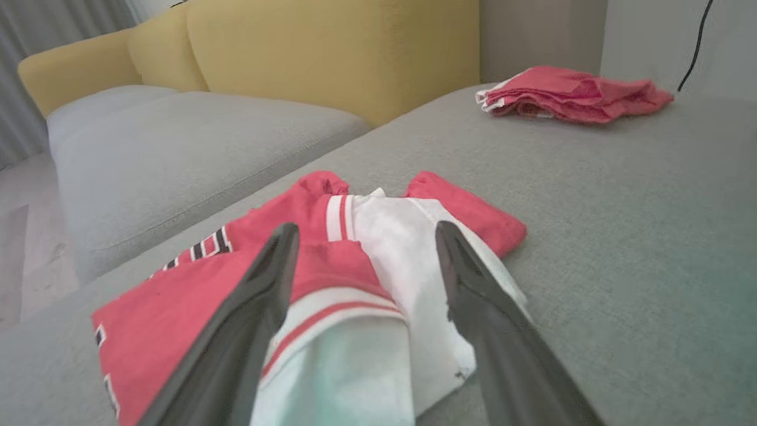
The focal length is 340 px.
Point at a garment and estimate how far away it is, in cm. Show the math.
Pixel: (559, 93)
Endpoints: (492, 88), (668, 103)
Size in the image = √((668 - 492)² + (103 - 88)²) = 177 px
Real size ≈ 19.2 cm
Distance from the camera = focal length · real size / size in the image = 340 · 19.2 / 177 = 36.9 cm
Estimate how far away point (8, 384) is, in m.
0.214
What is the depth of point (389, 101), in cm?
70.2
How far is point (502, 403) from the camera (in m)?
0.064
